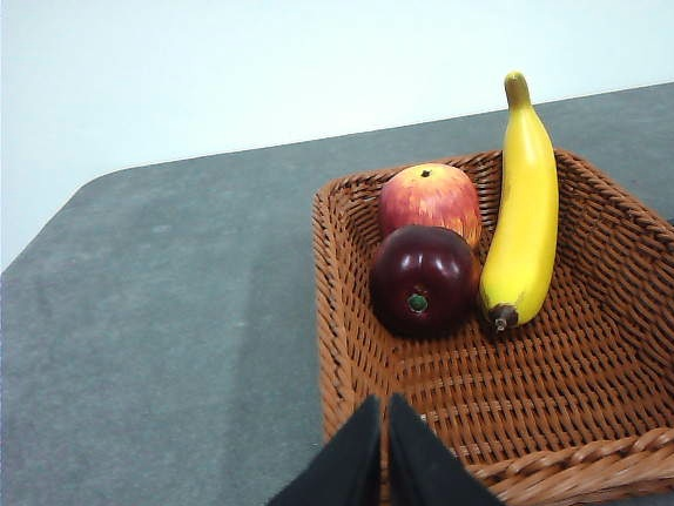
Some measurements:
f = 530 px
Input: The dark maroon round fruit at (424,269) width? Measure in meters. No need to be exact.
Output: 0.06 meters.
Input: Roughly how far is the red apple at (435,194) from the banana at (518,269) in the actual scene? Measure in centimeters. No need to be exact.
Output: 8 centimeters.
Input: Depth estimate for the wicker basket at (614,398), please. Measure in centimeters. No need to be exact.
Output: 27 centimeters.
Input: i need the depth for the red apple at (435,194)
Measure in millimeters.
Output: 338 millimeters.
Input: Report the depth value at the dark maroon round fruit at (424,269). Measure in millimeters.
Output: 290 millimeters.
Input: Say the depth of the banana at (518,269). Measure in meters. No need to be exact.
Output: 0.30 meters.
